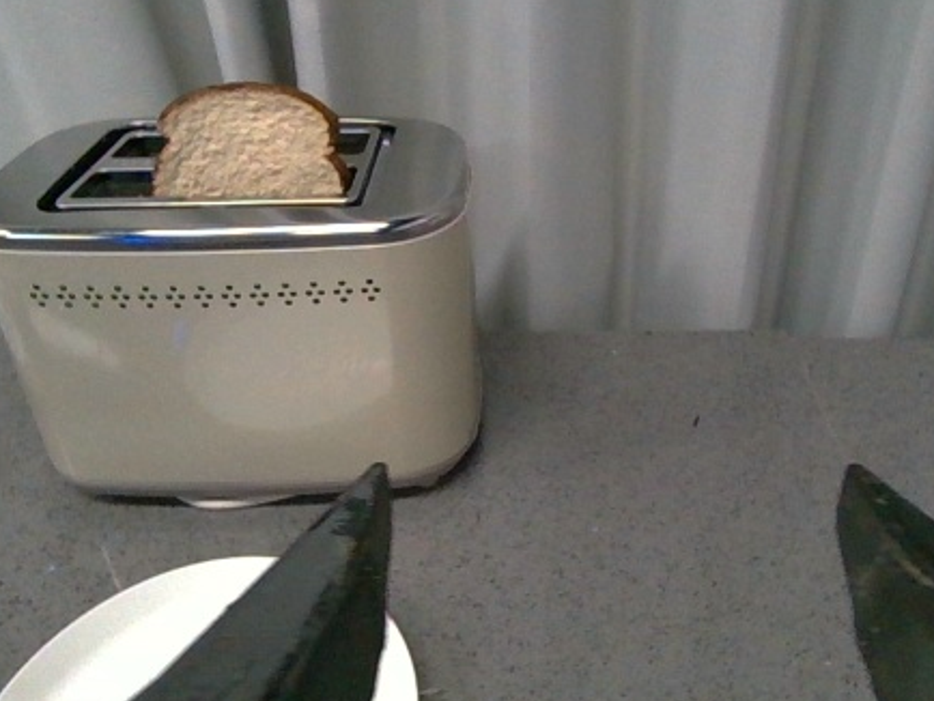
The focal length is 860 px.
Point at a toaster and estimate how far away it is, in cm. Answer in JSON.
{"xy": [229, 306], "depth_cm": 41.7}
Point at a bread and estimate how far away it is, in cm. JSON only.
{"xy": [252, 145], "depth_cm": 43.9}
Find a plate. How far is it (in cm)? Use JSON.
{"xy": [110, 654], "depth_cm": 40.7}
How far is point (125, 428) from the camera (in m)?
0.461
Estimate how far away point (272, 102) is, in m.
0.433
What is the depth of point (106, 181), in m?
0.459
